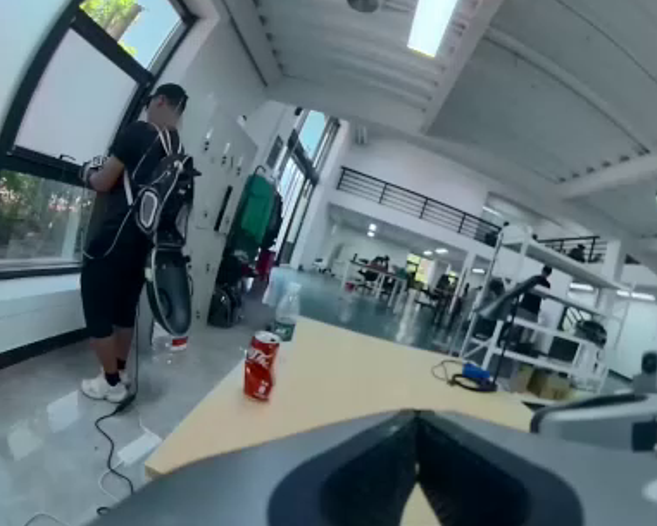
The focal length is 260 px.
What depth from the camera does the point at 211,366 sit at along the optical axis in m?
1.83

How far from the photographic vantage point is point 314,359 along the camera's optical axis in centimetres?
78.4

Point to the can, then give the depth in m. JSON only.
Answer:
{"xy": [261, 366], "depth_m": 0.485}

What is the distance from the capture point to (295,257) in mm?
4736

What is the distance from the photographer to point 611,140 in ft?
4.18

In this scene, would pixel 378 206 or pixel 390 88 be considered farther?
pixel 378 206

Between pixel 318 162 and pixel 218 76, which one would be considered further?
pixel 318 162

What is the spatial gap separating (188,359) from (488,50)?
9.960 feet

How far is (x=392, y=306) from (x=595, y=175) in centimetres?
360.6

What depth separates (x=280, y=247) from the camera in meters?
4.68

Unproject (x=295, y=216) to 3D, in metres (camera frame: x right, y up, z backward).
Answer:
(-0.594, 0.830, -4.781)

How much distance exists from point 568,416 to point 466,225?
185.96 inches

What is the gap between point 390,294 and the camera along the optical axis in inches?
174.70

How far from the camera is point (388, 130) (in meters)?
2.69

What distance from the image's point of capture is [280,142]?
372.9 centimetres

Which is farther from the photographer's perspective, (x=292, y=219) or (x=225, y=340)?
(x=292, y=219)

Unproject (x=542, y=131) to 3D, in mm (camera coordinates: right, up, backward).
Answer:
(1873, 1308, -1753)

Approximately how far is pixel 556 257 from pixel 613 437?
2.92 metres
